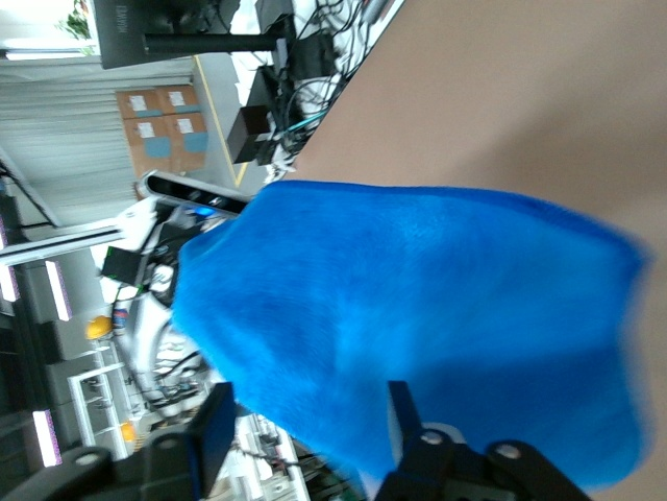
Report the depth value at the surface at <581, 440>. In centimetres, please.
16.7
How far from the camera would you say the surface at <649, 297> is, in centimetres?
36.8
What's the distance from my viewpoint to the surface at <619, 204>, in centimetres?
38.0
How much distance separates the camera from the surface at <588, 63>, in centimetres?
38.4
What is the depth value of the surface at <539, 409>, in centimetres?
17.0
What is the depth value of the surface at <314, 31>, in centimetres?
77.8
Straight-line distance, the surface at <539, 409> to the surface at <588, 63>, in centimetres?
36.4
